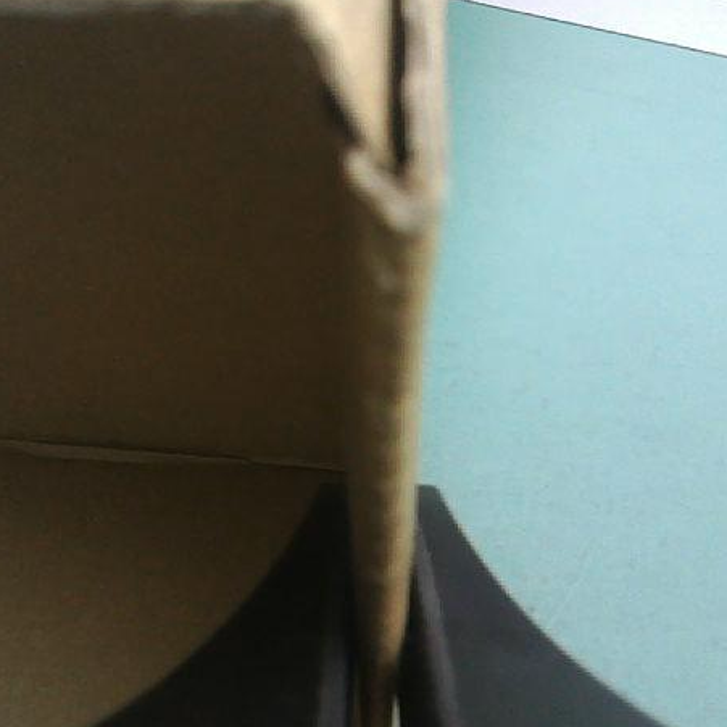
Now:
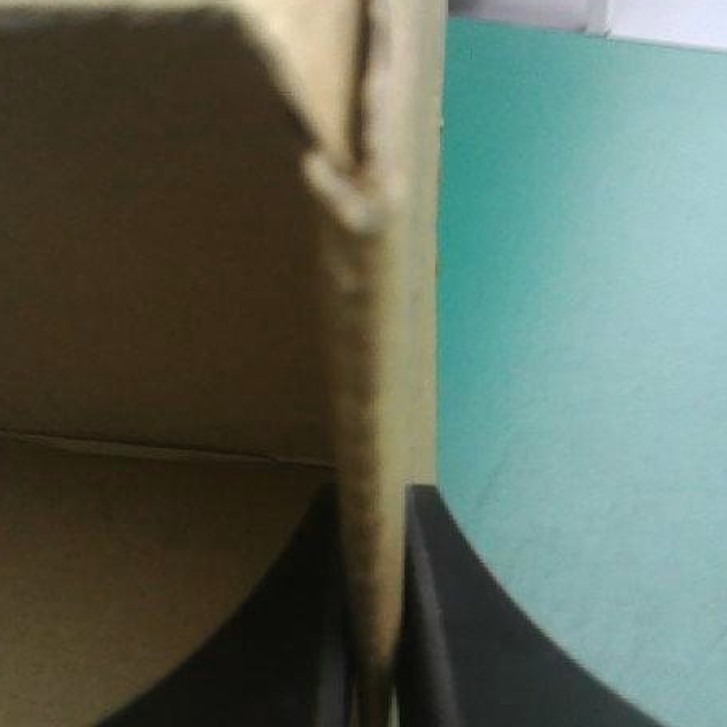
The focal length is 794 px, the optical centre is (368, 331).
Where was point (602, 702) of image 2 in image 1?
on the gripper
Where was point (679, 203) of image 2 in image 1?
[491, 180]
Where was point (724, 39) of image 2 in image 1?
[541, 11]
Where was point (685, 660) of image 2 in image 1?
hidden
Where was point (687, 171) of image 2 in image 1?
[500, 146]
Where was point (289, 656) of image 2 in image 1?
on the gripper
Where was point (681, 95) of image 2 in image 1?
[497, 67]
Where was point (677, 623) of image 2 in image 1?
hidden
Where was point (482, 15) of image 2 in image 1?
out of view
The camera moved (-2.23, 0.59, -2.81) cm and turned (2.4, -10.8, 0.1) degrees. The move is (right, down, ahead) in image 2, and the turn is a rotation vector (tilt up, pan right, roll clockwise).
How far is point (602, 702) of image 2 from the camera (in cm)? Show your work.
In image 1: it moves with the camera, so can't triangulate
Depth ≈ 6.8 cm
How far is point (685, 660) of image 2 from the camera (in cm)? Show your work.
In image 1: hidden, so can't triangulate
Depth ≈ 23.2 cm
